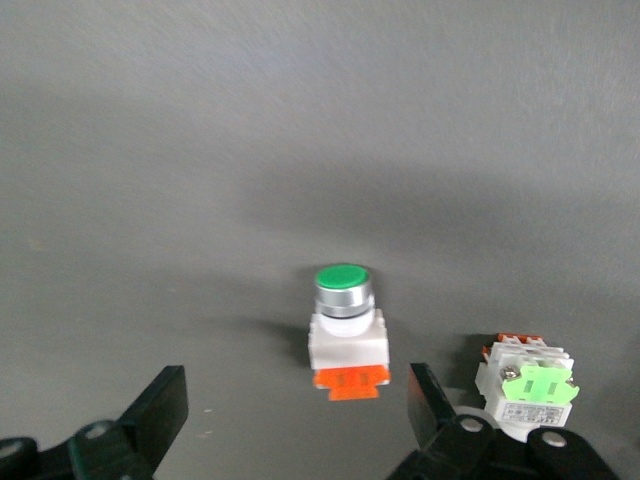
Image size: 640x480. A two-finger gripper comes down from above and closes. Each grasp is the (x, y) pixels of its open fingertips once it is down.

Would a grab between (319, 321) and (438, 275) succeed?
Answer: No

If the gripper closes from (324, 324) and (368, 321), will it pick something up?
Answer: No

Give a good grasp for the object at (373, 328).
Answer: [[290, 327], [403, 317]]

